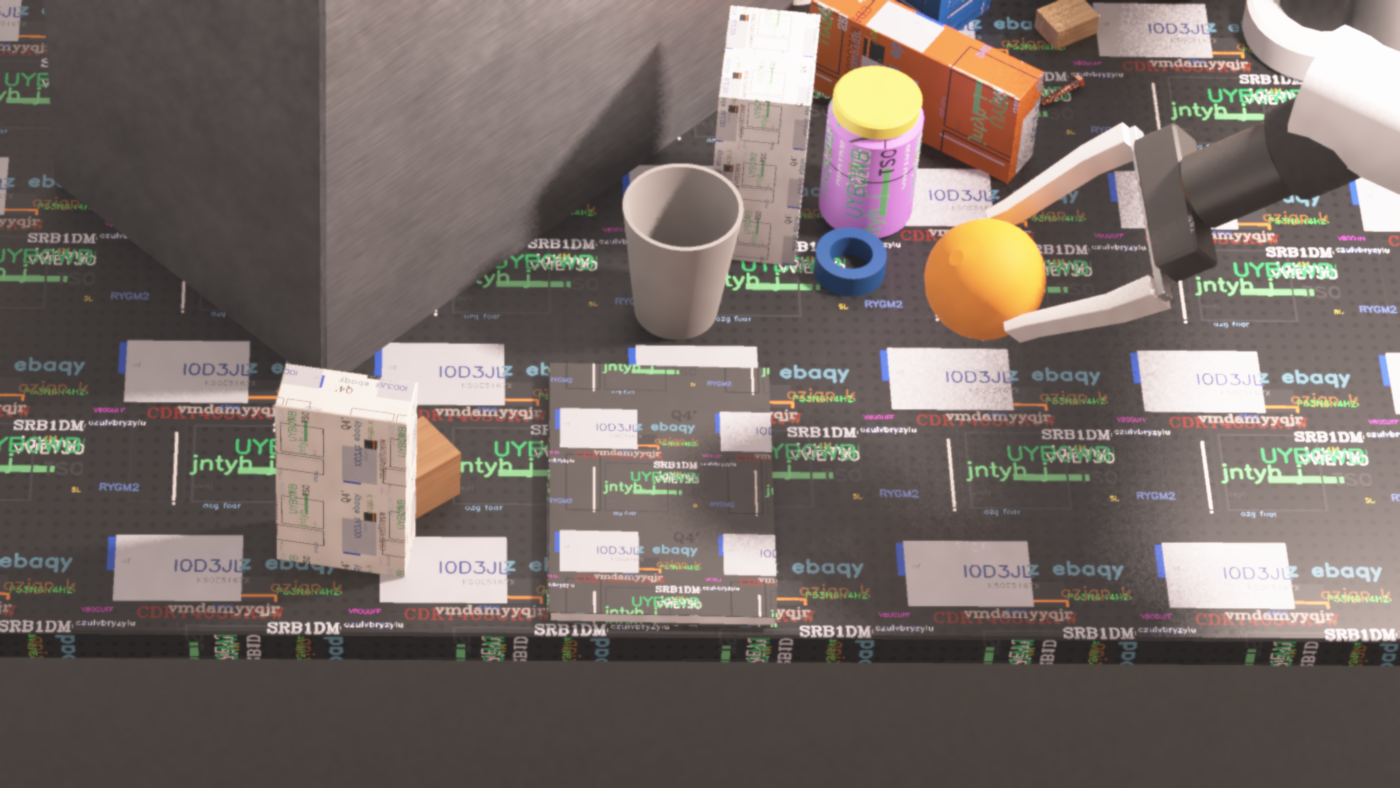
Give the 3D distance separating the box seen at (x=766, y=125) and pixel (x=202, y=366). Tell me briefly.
approx 0.44 m
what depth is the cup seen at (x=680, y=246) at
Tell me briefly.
Its depth is about 3.60 m.
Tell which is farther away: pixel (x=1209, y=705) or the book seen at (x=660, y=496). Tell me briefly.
It would be pixel (x=1209, y=705).
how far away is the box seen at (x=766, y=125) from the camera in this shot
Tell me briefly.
Approximately 3.54 m.
